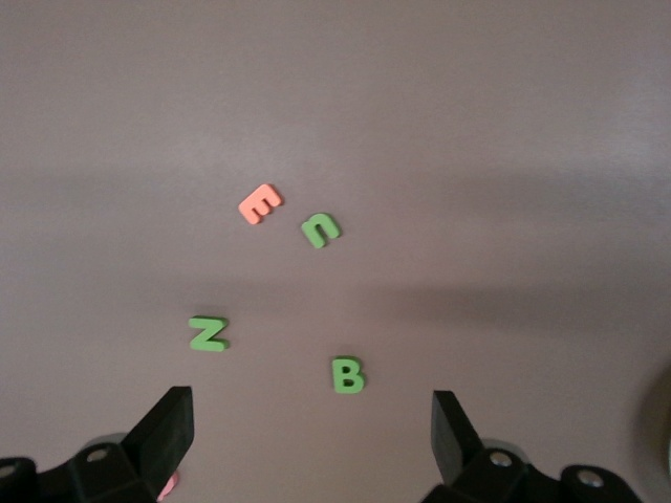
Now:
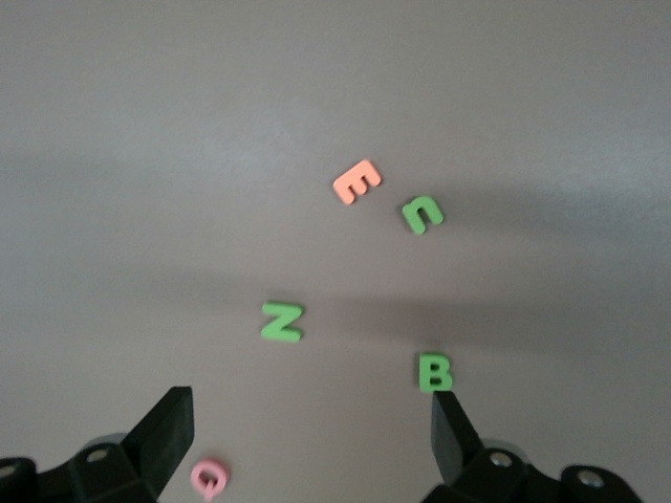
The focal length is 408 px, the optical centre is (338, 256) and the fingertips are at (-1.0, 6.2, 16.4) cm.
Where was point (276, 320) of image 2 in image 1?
[203, 332]
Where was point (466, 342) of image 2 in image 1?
[373, 345]
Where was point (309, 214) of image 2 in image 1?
[222, 235]
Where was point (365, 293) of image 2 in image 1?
[278, 305]
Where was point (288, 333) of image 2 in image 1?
[214, 344]
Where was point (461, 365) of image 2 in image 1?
[372, 367]
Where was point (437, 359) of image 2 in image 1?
[348, 363]
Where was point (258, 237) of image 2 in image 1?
[181, 258]
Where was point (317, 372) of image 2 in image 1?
[244, 379]
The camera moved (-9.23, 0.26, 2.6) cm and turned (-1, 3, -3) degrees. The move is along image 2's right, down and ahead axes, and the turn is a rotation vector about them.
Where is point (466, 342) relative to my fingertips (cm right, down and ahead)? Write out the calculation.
Same point in image 1: (373, 345)
Lens distortion: small
With the camera's turn undone = (373, 345) rotated by (1, -3, 3) degrees = (347, 338)
Disparity in x = 347 - 466 = -119 px
Pixels from centre = 347 - 338 = 9 px
Depth = (focal length · move right - pixels from centre · move ahead) / disparity = (408 · (-9.23) - 9 · 2.6) / (-119) = (-3765.84 - 23.4) / (-119) = -3789.24 / (-119) = 31.8 cm
Right of the camera = (x - centre x) · depth / focal length = (466 - 338) · 31.8 / 408 = 10.0 cm
Down from the camera = (y - centre y) · depth / focal length = (342 - 256) · 31.8 / 408 = 6.7 cm
From the fingertips = (right, down, depth) - fingertips = (10.0, 6.7, 31.8) - (-1.0, 6.2, 16.4) = (11.0, 0.5, 15.4) cm
If I closed now, would that point be between the fingertips? no
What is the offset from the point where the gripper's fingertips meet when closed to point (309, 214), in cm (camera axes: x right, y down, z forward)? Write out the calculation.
Same point in image 1: (222, 235)
Lens distortion: small
With the camera's turn undone = (222, 235) rotated by (1, -3, 3) degrees = (200, 221)
Disparity in x = 200 - 309 = -109 px
Pixels from centre = 200 - 338 = -138 px
Depth = (focal length · move right - pixels from centre · move ahead) / disparity = (408 · (-9.23) - (-138) · 2.6) / (-109) = (-3765.84 - (-358.8)) / (-109) = -3407.04 / (-109) = 31.3 cm
Right of the camera = (x - centre x) · depth / focal length = (309 - 338) · 31.3 / 408 = -2.2 cm
Down from the camera = (y - centre y) · depth / focal length = (214 - 256) · 31.3 / 408 = -3.2 cm
From the fingertips = (right, down, depth) - fingertips = (-2.2, -3.2, 31.3) - (-1.0, 6.2, 16.4) = (-1.2, -9.4, 14.9) cm
If I closed now, would that point be between the fingertips? no
